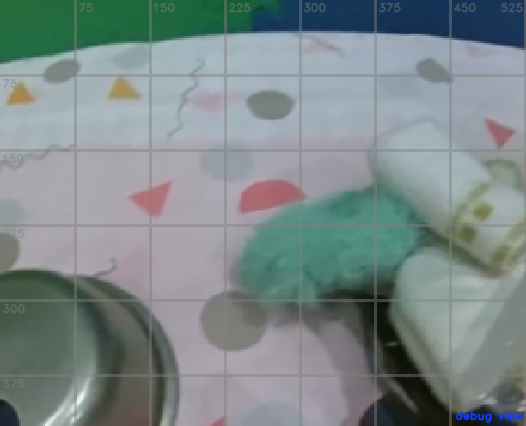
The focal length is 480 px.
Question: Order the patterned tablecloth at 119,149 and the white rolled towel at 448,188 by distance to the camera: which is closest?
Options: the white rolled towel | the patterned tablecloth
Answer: the white rolled towel

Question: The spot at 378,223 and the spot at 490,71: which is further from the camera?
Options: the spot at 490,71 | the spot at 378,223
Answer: the spot at 490,71

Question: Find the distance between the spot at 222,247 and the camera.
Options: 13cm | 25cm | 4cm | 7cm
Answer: 25cm

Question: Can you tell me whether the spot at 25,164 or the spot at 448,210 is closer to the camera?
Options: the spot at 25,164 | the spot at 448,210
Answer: the spot at 448,210

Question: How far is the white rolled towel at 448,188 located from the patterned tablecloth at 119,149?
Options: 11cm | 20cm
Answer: 20cm

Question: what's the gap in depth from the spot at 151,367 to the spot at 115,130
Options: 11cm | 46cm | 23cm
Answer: 11cm

